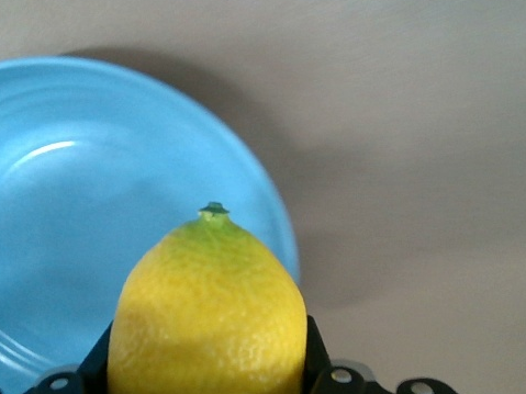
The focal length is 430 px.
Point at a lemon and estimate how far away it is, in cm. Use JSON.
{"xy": [208, 340], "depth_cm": 11.3}
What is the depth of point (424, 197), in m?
0.204
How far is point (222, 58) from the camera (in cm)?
18.8
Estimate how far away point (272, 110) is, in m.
0.194
